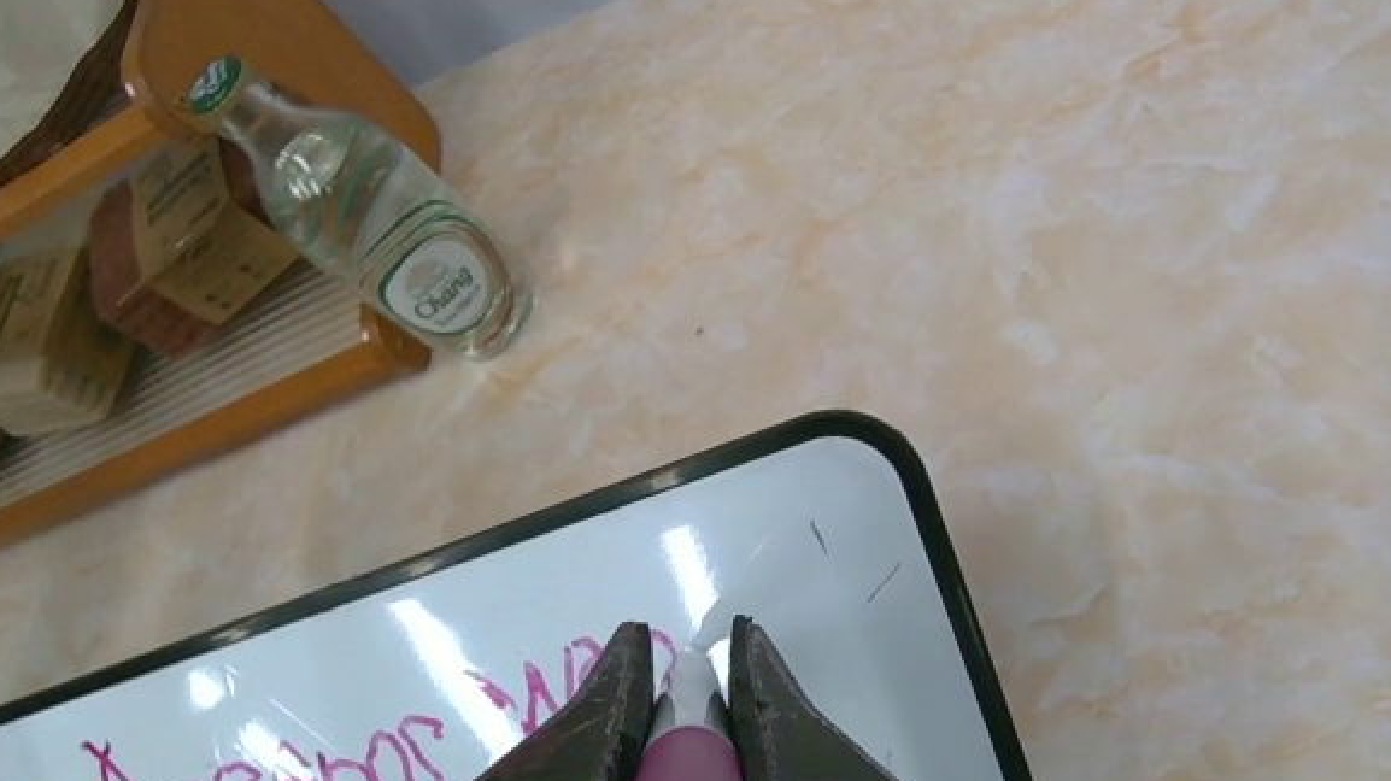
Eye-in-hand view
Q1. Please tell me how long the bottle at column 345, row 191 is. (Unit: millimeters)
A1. 166mm

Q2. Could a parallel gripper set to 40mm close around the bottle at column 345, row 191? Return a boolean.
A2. false

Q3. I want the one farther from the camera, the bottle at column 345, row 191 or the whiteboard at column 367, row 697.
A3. the bottle

